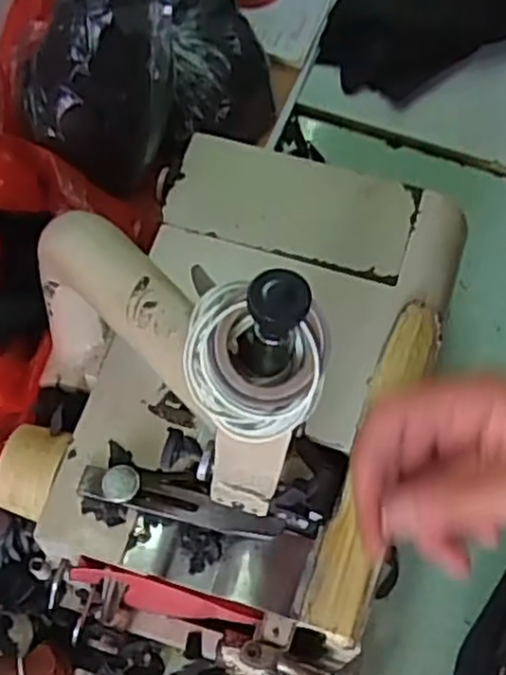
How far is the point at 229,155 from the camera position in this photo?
0.608 metres

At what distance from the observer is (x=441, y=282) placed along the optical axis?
57.2 centimetres

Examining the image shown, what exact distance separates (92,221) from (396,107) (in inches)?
20.18

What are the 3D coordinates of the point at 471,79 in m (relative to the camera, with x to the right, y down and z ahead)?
(0.231, -0.260, 0.903)

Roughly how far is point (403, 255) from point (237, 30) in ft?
1.129

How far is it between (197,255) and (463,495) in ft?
1.030

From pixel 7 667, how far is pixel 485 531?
0.370 m

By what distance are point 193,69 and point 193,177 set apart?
214 millimetres

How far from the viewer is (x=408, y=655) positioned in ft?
1.806

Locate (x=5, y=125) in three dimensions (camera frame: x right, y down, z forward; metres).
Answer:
(-0.202, -0.163, 0.649)

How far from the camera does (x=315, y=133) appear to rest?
844 millimetres

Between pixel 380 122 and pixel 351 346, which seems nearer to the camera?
pixel 351 346

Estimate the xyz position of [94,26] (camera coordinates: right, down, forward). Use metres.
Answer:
(-0.116, -0.213, 0.595)

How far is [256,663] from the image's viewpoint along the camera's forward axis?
43.0 centimetres

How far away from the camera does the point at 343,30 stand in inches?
35.06

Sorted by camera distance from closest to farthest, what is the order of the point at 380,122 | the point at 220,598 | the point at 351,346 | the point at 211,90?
the point at 220,598 → the point at 351,346 → the point at 211,90 → the point at 380,122

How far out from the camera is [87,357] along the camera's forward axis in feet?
1.712

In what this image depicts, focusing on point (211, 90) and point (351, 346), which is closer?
point (351, 346)

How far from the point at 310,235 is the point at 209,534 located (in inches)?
9.36

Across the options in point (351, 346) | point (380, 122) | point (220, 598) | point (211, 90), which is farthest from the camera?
point (380, 122)

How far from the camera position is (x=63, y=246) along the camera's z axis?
1.424 feet

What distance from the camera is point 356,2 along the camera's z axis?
3.019 ft
